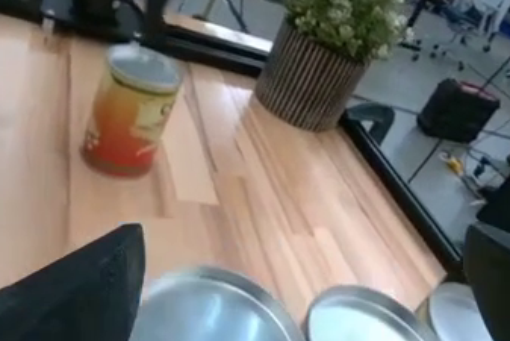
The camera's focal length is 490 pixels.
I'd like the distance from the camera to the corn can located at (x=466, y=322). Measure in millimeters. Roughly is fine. 235 mm
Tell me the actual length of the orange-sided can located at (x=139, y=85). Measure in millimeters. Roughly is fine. 113 mm
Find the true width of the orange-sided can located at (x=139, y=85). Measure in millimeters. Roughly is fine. 60 mm
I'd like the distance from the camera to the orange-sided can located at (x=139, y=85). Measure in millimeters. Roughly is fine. 390 mm
